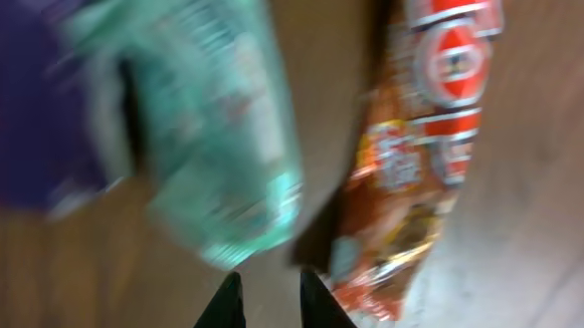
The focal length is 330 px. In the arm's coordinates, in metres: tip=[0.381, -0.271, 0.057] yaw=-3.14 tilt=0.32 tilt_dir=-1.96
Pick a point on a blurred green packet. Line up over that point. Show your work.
Blurred green packet: pixel (237, 150)
Where the gripper would land: (247, 232)
Offset right in the picture ≈ -0.007 m
Offset up in the picture ≈ 0.042 m
Picture right, in the arm's axes = (cos(yaw), sin(yaw)) = (cos(-3.14), sin(-3.14)) = (-1.000, -0.002)
Picture up, in the arm's axes = (-sin(yaw), cos(yaw)) = (0.002, -1.000)
Move = offset right × picture right + offset up × picture up = -0.007 × (-1.000, -0.002) + 0.042 × (0.002, -1.000) = (0.007, -0.042) m
Goal = tip + move = (0.381, -0.271) + (0.007, -0.042) = (0.388, -0.313) m
Length of the move = √(0.007² + (-0.042)²) = 0.043 m
Lined up to begin with (within 0.02 m)? 0.043 ≥ 0.02, so no
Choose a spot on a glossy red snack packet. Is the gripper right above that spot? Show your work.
Glossy red snack packet: pixel (417, 150)
Where the gripper would land: (247, 232)
Offset right in the picture ≈ 0.072 m
Offset up in the picture ≈ 0.041 m
Picture right, in the arm's axes = (cos(yaw), sin(yaw)) = (cos(-3.14), sin(-3.14)) = (-1.000, -0.002)
Picture up, in the arm's axes = (-sin(yaw), cos(yaw)) = (0.002, -1.000)
Move = offset right × picture right + offset up × picture up = 0.072 × (-1.000, -0.002) + 0.041 × (0.002, -1.000) = (-0.072, -0.041) m
Goal = tip + move = (0.381, -0.271) + (-0.072, -0.041) = (0.309, -0.312) m
Length of the move = √((-0.072)² + (-0.041)²) = 0.083 m
Lined up (within 0.02 m)? 0.083 ≥ 0.02, so no
